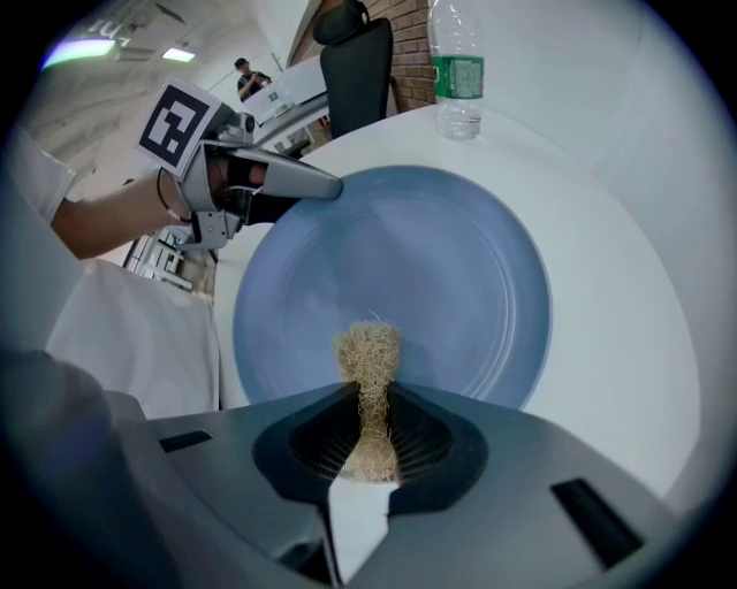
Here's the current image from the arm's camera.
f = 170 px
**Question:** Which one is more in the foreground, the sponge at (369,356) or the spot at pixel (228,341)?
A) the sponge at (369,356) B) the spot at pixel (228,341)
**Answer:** A) the sponge at (369,356)

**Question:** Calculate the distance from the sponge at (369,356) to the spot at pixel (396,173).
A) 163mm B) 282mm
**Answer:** A) 163mm

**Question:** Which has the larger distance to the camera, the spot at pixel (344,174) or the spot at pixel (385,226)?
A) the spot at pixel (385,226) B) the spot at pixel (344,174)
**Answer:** B) the spot at pixel (344,174)

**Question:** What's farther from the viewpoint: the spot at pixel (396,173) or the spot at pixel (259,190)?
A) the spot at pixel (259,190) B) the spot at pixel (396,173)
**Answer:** B) the spot at pixel (396,173)

